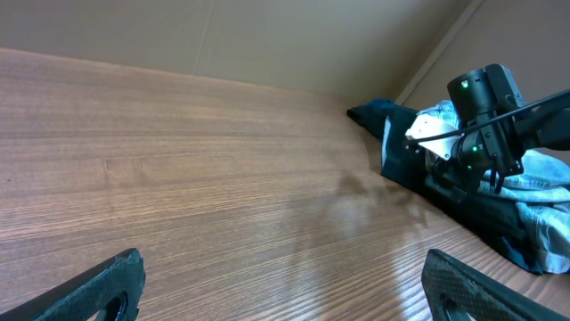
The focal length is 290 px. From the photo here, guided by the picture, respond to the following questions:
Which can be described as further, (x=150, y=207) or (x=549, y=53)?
(x=549, y=53)

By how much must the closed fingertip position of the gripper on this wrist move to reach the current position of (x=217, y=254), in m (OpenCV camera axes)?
(-0.069, 0.062, 0.200)

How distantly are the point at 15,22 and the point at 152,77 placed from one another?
19.5cm

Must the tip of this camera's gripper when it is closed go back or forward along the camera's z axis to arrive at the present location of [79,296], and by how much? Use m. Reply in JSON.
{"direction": "back", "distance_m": 0.028}

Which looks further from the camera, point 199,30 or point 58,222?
point 199,30

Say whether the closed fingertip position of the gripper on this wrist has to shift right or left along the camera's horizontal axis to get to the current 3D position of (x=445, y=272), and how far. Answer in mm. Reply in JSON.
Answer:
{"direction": "right", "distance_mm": 47}

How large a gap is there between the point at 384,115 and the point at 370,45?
0.747ft

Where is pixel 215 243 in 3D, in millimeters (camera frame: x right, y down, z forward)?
(-75, 87, 305)

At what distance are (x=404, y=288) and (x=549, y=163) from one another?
0.451 meters

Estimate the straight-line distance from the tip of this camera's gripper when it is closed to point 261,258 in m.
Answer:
0.230

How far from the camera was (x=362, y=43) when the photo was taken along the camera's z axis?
31.37 inches

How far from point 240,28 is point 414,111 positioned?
17.31 inches

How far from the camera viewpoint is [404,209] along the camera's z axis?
507 millimetres

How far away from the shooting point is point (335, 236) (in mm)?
384

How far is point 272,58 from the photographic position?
690 mm

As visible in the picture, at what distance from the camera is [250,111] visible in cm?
58.0

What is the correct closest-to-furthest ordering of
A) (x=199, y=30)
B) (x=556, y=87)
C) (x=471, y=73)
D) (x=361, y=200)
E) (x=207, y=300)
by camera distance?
(x=207, y=300) < (x=471, y=73) < (x=361, y=200) < (x=199, y=30) < (x=556, y=87)

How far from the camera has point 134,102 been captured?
45.3 cm

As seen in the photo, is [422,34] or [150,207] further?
[422,34]

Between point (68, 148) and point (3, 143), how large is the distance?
0.055 m

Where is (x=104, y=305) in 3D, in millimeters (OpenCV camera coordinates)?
(-48, 38, 76)

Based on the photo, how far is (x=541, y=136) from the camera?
31.4 centimetres

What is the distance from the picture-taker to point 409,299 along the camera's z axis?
0.344 metres

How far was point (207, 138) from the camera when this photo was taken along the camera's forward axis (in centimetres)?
44.9

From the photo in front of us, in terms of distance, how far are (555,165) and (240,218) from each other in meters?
0.622

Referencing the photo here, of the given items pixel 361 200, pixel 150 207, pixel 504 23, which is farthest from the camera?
pixel 504 23

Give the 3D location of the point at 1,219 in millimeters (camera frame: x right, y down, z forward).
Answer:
(-241, 49, 242)
